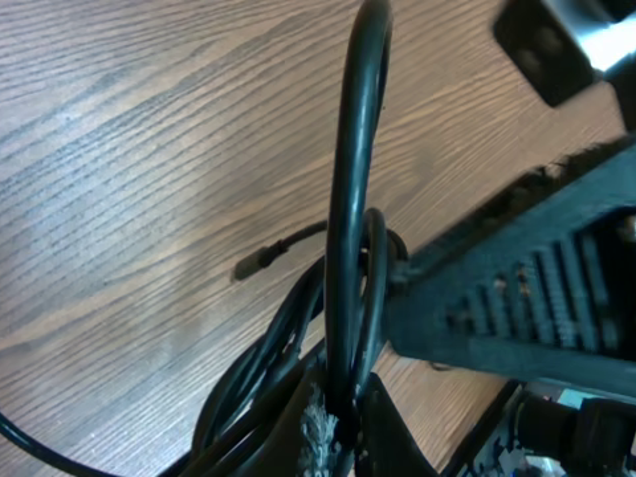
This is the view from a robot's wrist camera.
How far does the spot at pixel <4, 312> lie from the point of view of this shot? Give it in cm. Roughly is fine. Spell it out. Twenty-seven centimetres.
From this vantage point, how far off is the spot at pixel <600, 306>? Give it in cm. Roughly is fine. Spell it out. Nine centimetres.
Taking depth into account, what's the distance between the spot at pixel <199, 37> and the spot at pixel <23, 151>? Give it in cm. Roughly is fine. Spell it out. Fifteen centimetres.
Quick one: the spot at pixel <388, 292> nearer the lens than the spot at pixel <482, 115>? Yes.
I need the actual distance from the spot at pixel <73, 154> to the spot at pixel <482, 115>, not the on-screen one. Give it in cm. Roughly is fine. Spell it out. Forty-four centimetres.
How much distance separates the camera from the spot at pixel <73, 154>? Give it in cm. Roughly is fine. Spell it out. Twenty-nine centimetres.
